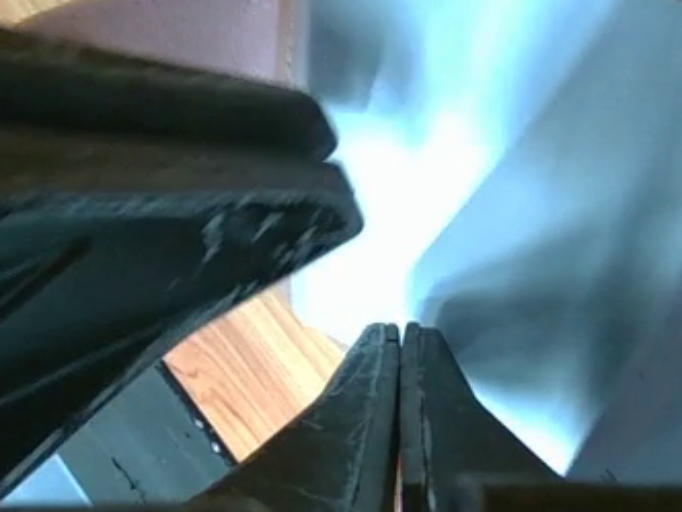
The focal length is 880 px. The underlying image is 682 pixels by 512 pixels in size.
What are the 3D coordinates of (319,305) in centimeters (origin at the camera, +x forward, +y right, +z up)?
(17.4, -0.4, -1.0)

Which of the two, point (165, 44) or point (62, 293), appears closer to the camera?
point (62, 293)

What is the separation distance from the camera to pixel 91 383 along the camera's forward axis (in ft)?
0.380

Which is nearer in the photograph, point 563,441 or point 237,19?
point 563,441

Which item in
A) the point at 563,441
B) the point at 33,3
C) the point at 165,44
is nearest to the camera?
the point at 563,441

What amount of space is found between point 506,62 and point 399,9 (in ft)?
0.060

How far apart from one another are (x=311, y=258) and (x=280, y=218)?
1.1 cm

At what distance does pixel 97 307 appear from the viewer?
108 millimetres

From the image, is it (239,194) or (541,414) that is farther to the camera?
(541,414)

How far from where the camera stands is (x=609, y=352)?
0.116m

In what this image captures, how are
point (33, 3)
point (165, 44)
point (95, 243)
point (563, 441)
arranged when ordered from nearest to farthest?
point (95, 243) → point (563, 441) → point (165, 44) → point (33, 3)

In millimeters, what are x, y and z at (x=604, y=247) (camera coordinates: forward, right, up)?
(111, 34, 1)

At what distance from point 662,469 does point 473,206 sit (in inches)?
1.73

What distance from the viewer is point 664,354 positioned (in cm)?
10.6

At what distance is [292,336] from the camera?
192 millimetres

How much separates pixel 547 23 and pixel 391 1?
0.083 ft

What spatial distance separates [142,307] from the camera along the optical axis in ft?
0.365

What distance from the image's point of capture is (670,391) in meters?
0.107

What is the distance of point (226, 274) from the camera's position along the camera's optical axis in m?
0.112

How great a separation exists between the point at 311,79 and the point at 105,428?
0.618 ft

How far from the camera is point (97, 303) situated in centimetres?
10.7

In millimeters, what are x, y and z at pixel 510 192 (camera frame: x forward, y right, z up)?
(120, 23, 9)

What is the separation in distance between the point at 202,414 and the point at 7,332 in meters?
0.146
